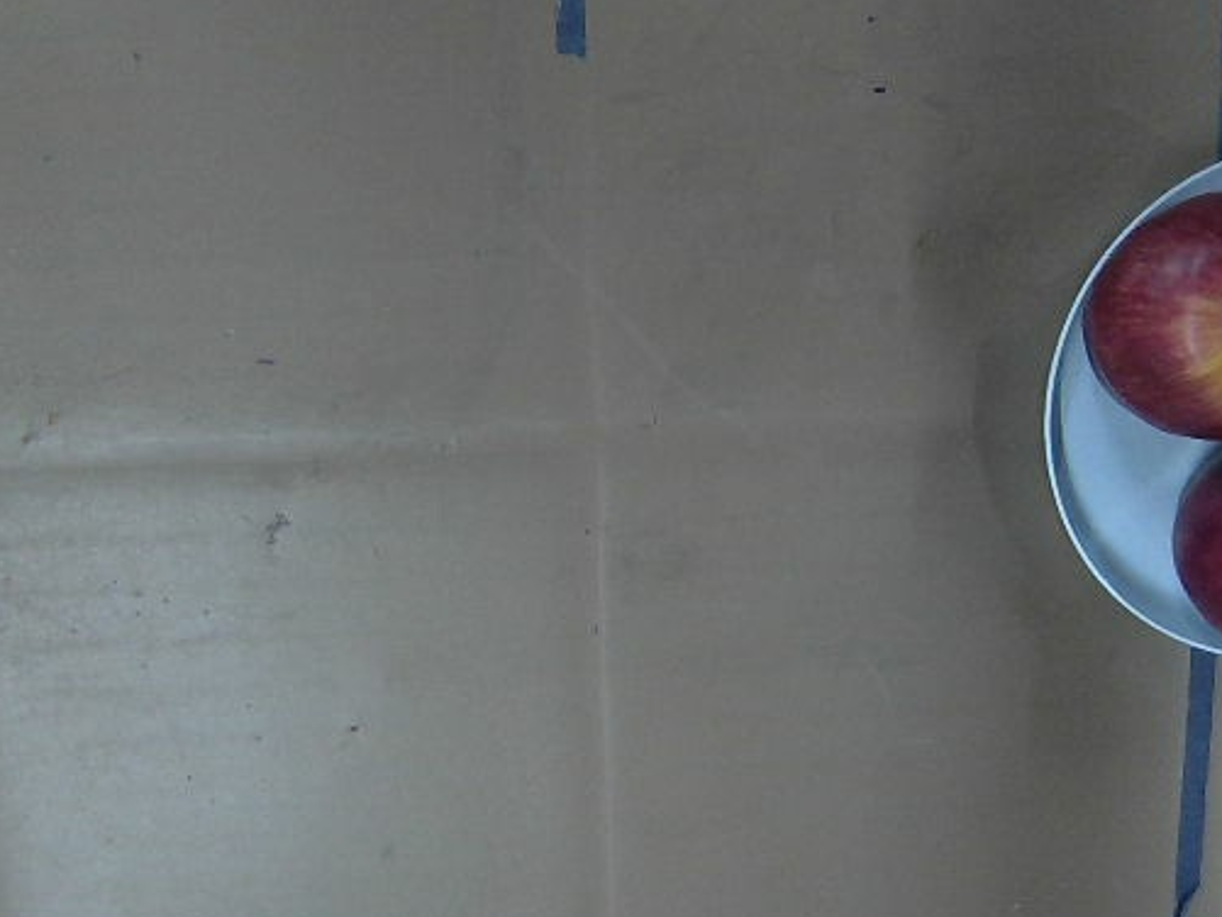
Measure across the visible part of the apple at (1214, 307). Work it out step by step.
Actual size ≈ 7.7 cm
Edge pixels: (1214, 193), (1214, 437)
Apparent size = 437 - 193 = 244 px
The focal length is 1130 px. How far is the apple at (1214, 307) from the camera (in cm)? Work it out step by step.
Depth = focal length * actual size / apparent size = 1130 * 7.7 / 244 = 35.7 cm
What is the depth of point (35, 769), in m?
0.438
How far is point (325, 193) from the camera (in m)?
0.403
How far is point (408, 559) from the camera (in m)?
0.427
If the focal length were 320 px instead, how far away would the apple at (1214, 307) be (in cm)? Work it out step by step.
Depth = focal length * actual size / apparent size = 320 * 7.7 / 244 = 10.1 cm
